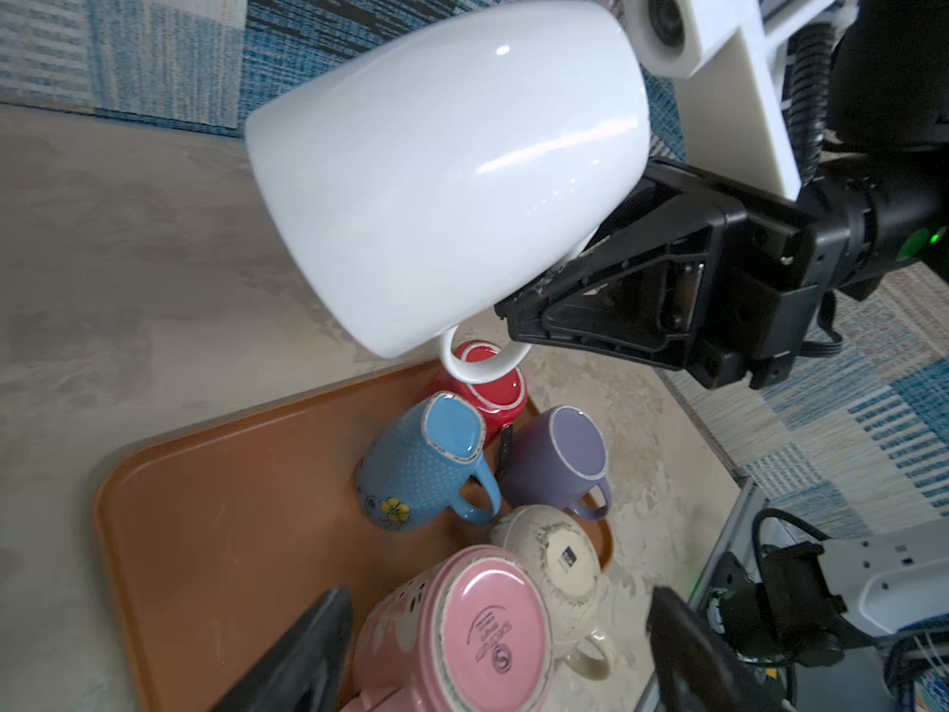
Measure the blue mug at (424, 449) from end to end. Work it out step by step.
True size ≈ 9.4 cm
Opposite edges: (420, 403), (431, 520)
Apparent size = √((431 − 420)² + (520 − 403)²) = 118 px
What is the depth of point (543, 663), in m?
0.221
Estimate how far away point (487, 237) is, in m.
0.111
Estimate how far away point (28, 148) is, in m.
0.348
